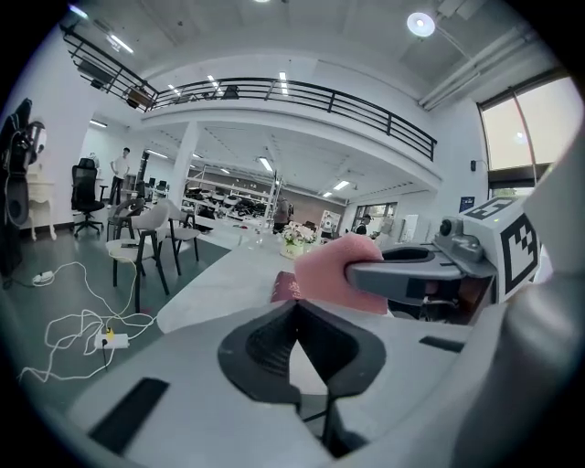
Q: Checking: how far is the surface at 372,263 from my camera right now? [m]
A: It's about 0.122 m away.
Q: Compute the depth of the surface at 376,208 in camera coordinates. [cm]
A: I'd say 431.6 cm.
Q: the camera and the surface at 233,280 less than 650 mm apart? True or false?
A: True.
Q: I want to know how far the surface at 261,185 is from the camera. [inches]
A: Roughly 191.9 in.
